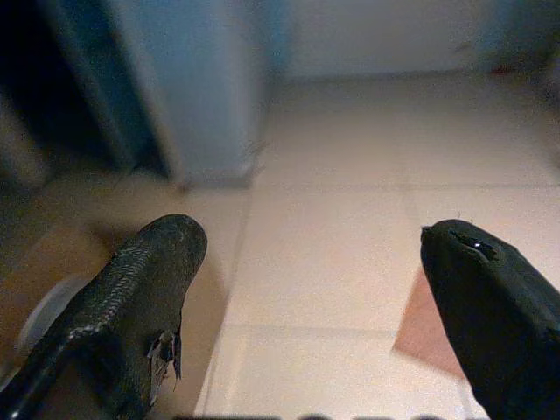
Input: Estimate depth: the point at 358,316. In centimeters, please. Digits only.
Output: 89.2
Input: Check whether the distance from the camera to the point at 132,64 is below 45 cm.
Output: No
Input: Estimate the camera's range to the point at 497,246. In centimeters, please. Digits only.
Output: 7.6
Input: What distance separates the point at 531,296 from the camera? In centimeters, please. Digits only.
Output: 6.4
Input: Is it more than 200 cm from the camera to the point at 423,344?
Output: No
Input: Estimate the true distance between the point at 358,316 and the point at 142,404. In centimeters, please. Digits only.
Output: 88.2
